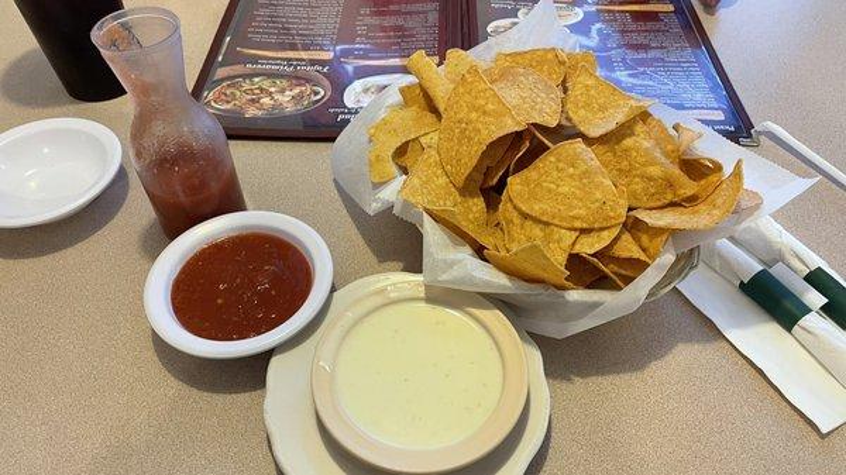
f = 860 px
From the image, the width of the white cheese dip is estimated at 9.2 centimeters.
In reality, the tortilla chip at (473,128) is 5.0 centimeters wide.
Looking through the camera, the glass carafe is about 54.0 centimeters away.
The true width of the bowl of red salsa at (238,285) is 11.7 centimeters.
